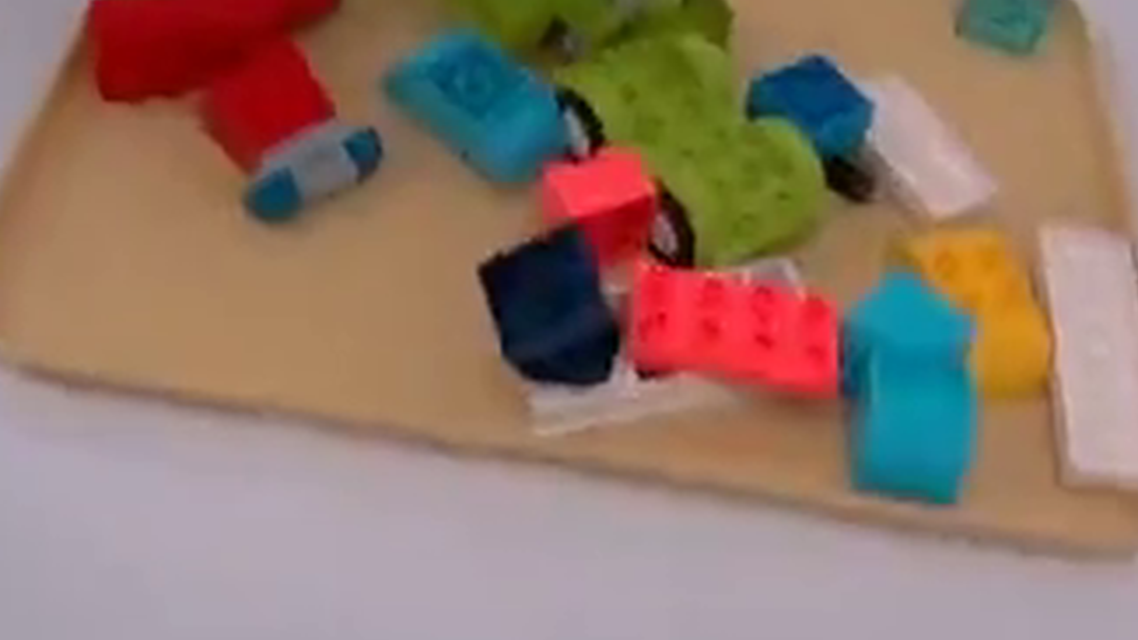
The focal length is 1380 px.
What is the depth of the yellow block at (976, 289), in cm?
43.8
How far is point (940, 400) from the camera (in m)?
0.40
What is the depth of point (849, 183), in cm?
48.5
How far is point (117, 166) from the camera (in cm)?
45.7
